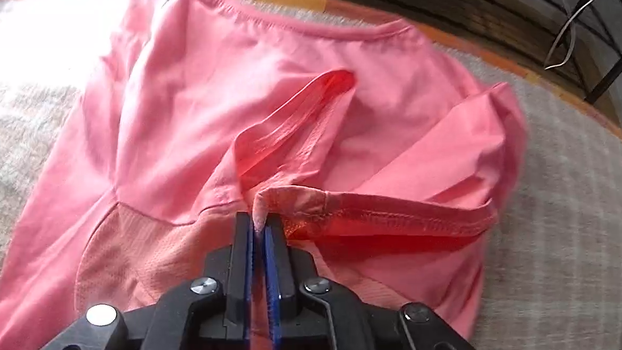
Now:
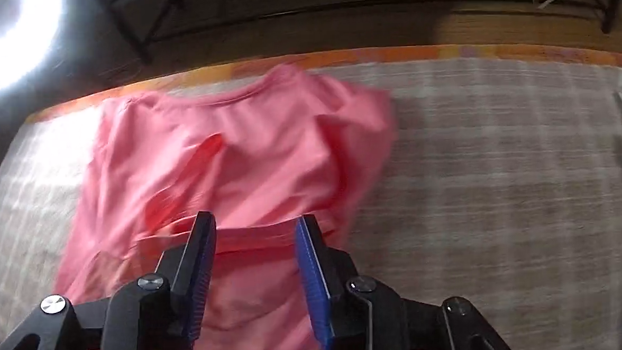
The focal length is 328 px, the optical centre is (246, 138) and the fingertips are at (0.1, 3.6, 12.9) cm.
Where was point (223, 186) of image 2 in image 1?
[346, 140]
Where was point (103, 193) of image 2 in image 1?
[133, 104]
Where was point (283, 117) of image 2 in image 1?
[408, 79]
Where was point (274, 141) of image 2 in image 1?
[401, 103]
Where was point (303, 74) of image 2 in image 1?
[426, 41]
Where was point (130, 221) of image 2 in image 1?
[194, 158]
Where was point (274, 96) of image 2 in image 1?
[393, 52]
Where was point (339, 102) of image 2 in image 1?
[466, 87]
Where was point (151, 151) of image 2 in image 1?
[217, 64]
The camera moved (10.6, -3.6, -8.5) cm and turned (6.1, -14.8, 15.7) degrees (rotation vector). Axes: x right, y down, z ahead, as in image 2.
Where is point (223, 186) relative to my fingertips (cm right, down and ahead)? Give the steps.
Match in image 1: (346, 140)
Lens distortion: small
Without the rotation = (346, 140) rotated by (-6.1, 14.8, -15.7) degrees = (450, 134)
Shift in x = 450 - 223 = 227 px
Pixels from centre = 450 - 246 = 204 px
Depth = (focal length × move right - pixels from centre × move ahead) / shift = (328 × 10.6 - 204 × (-8.5)) / 227 = (3476.8 - (-1734)) / 227 = 5210.8 / 227 = 23.0 cm
Right of the camera = (x - centre x) × depth / focal length = (223 - 246) × 23.0 / 328 = -1.6 cm
Down from the camera = (y - centre y) × depth / focal length = (186 - 138) × 23.0 / 328 = 3.4 cm
Offset = (right, down, depth) - fingertips = (-1.6, 3.4, 23.0) - (0.1, 3.6, 12.9) = (-1.7, -0.2, 10.1) cm
Between the fingers? no
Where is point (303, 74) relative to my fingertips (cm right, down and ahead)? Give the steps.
Match in image 1: (426, 41)
Lens distortion: too large to triangulate
Depth ≈ 25.2 cm
Right of the camera = (x - centre x) × depth / focal length = (303 - 246) × 25.2 / 328 = 4.4 cm
Down from the camera = (y - centre y) × depth / focal length = (74 - 138) × 25.2 / 328 = -4.9 cm
Offset = (right, down, depth) - fingertips = (4.4, -4.9, 25.2) - (0.1, 3.6, 12.9) = (4.3, -8.5, 12.3) cm
Between the fingers? no
